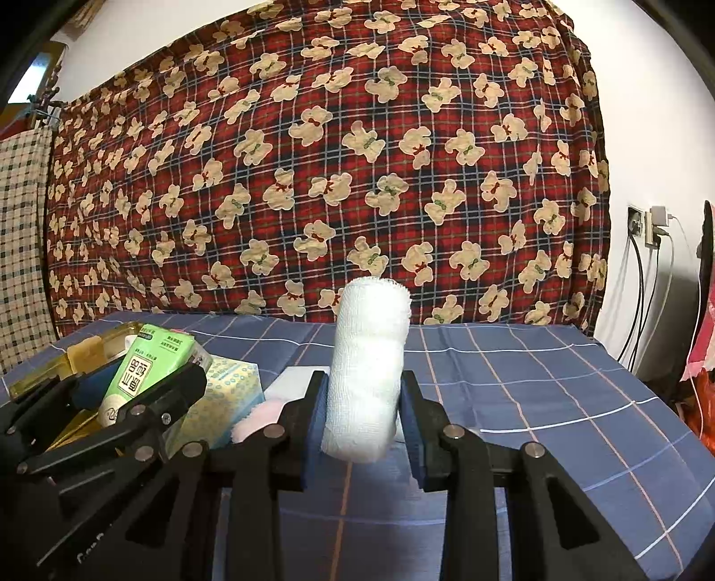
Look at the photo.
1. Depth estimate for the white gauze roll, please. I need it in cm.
10.7 cm
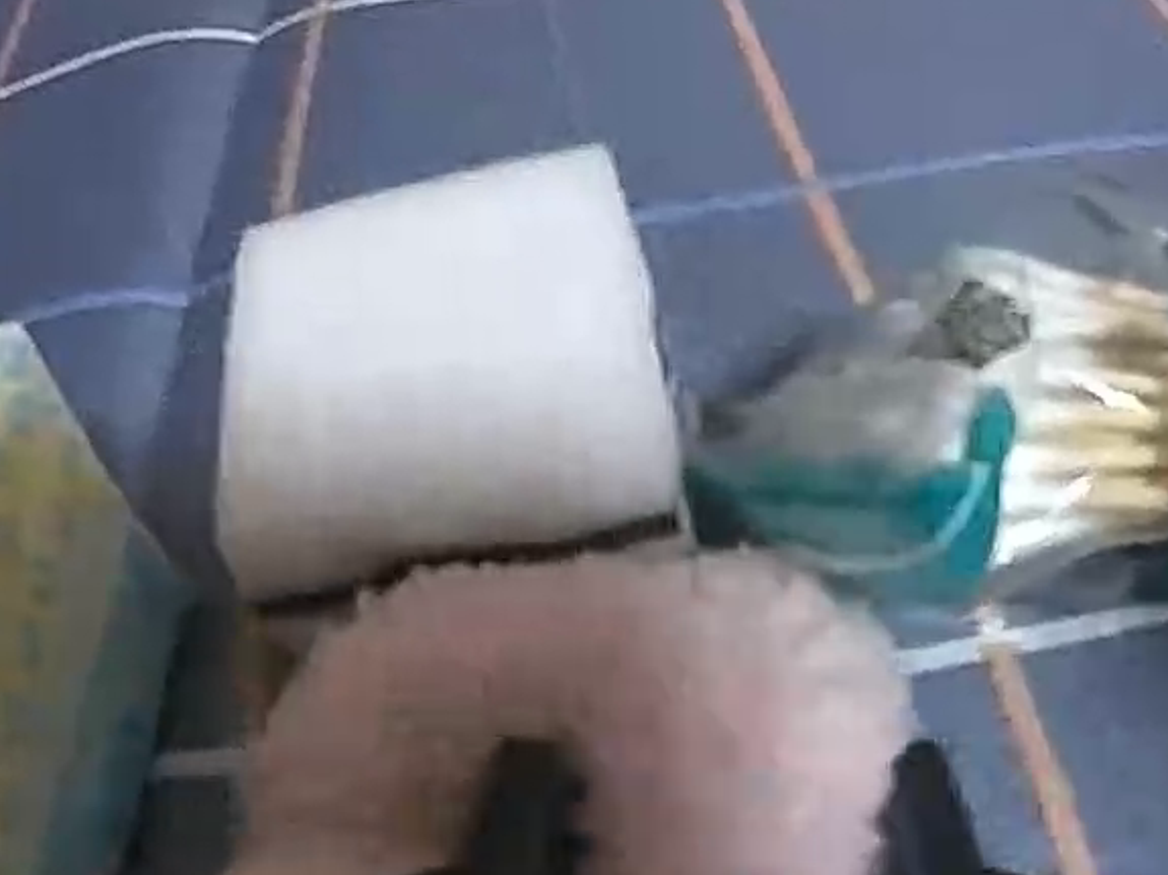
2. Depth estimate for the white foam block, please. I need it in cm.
13.2 cm
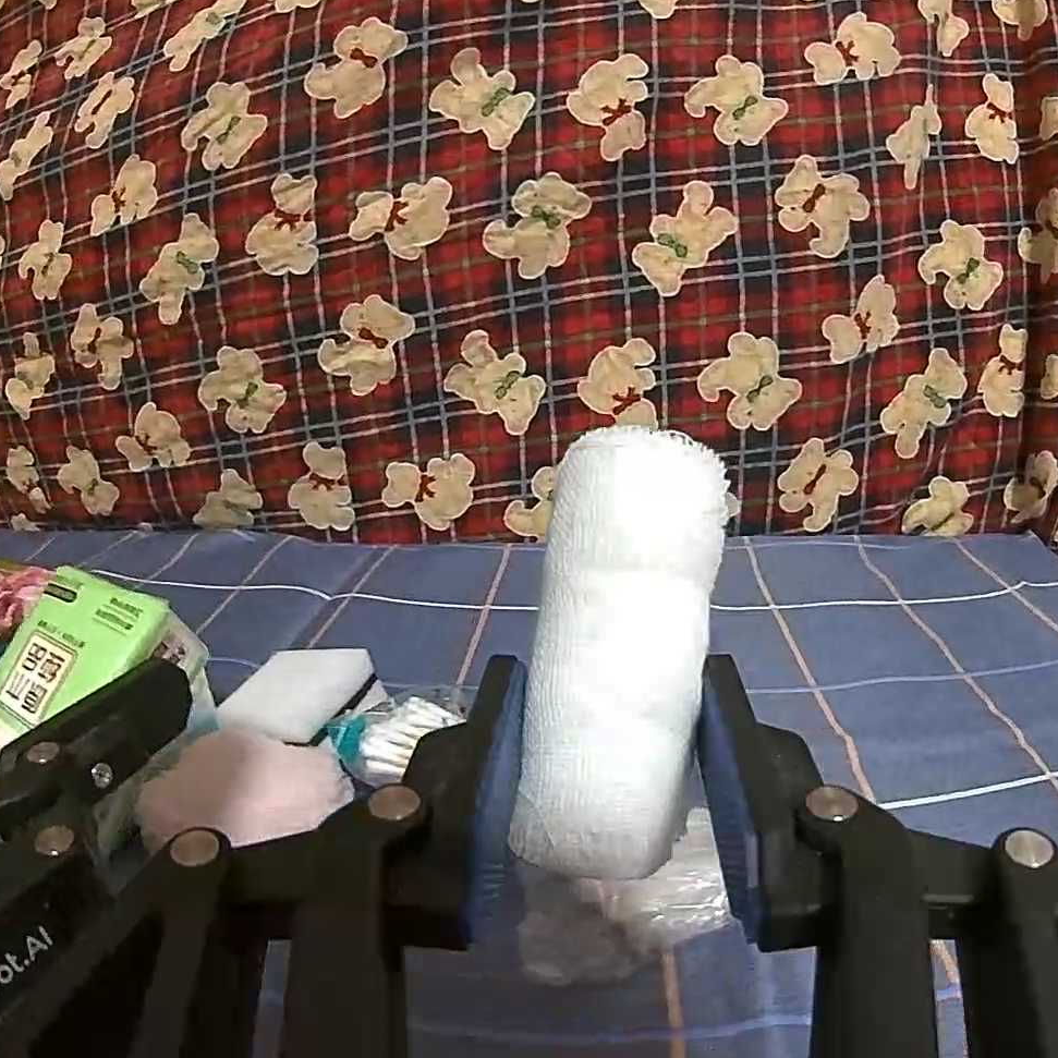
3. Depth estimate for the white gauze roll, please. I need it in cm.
10.7 cm
